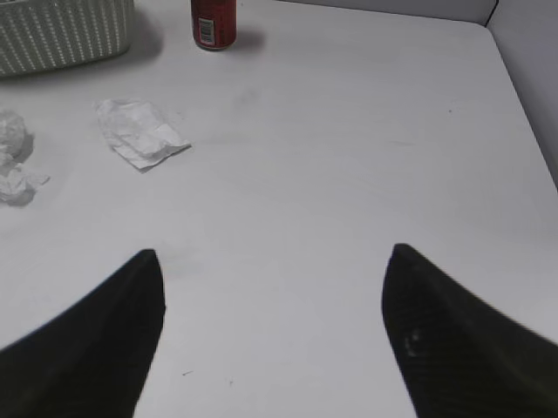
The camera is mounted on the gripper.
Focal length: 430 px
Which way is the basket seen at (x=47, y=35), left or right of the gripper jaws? left
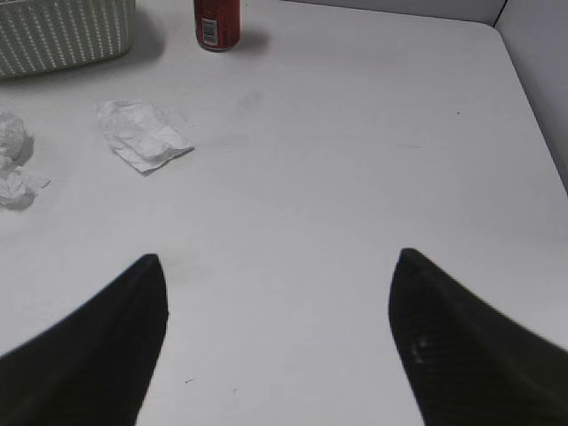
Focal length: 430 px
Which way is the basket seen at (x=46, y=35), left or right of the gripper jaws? left
